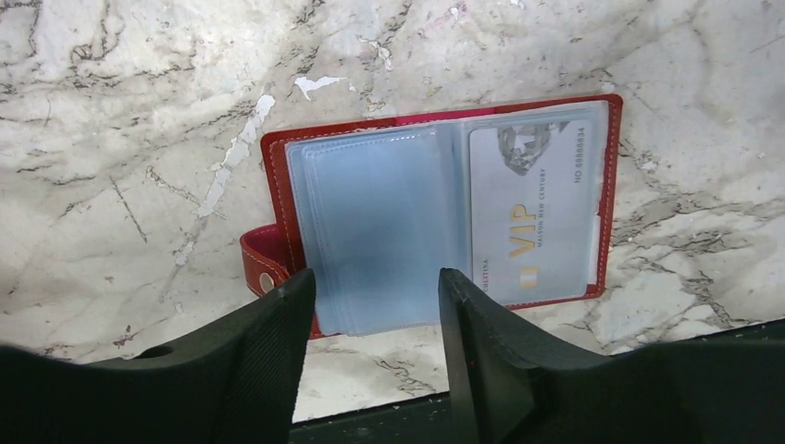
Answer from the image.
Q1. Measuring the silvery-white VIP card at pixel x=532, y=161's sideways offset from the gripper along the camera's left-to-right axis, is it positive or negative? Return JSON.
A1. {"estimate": "positive"}

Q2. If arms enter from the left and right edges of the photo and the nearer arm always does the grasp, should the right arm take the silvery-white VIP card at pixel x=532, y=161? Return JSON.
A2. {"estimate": "yes"}

